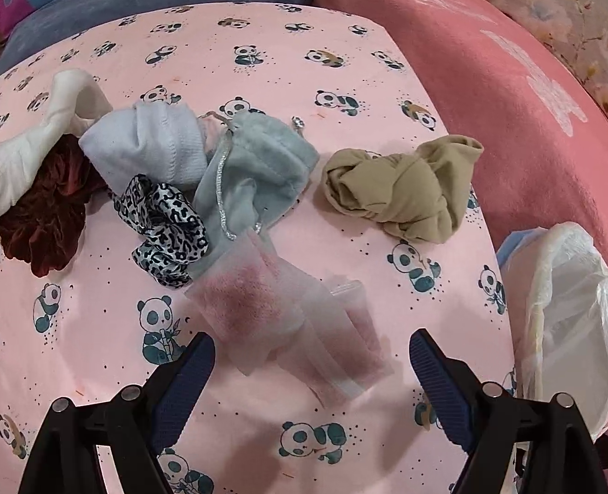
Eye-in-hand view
Operator: From this vantage point, how far off is pixel (147, 123)?
[A] 73 millimeters
[B] 109 millimeters
Robot: B
Operator: How far is pixel (515, 244) located from pixel (97, 229)?
[A] 216 millimeters
[B] 137 millimeters
[C] 340 millimeters
[D] 534 millimeters
Robot: C
Operator: Depth reading at pixel (476, 303)?
[A] 101 millimeters
[B] 158 millimeters
Robot: B
Operator: Who's farther from the camera here, pixel (370, 304) or pixel (461, 112)?
[A] pixel (370, 304)
[B] pixel (461, 112)
Robot: B
Operator: Are the camera and pixel (161, 270) separated by more than 50 millimeters?
[A] Yes
[B] No
Robot: A
Operator: Is the camera closer to pixel (97, 229) than to pixel (515, 244)?
[A] Yes
[B] No
Robot: A
Operator: How far is pixel (476, 303) from pixel (370, 304)?
[A] 123 millimeters
[B] 78 millimeters
Robot: B
Operator: Now find how far pixel (147, 123) is from pixel (461, 112).
[A] 685 millimeters
[B] 383 millimeters
Robot: B
